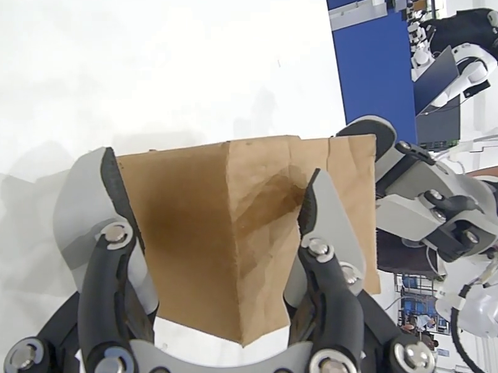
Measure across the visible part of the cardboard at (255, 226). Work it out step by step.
Actual size: about 8.1 cm
Opposite edges: (244, 139), (270, 332)
Apparent size = sqrt((270 - 244)^2 + (332 - 139)^2) = 195 px
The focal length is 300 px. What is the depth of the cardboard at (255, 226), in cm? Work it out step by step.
Distance from the camera = focal length * actual size / apparent size = 300 * 8.1 / 195 = 12.5 cm
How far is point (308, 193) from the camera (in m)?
0.113
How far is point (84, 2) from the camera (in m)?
0.151
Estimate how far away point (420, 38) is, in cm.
184.1
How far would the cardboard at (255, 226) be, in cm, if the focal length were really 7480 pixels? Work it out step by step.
Distance from the camera = focal length * actual size / apparent size = 7480 * 8.1 / 195 = 310.7 cm
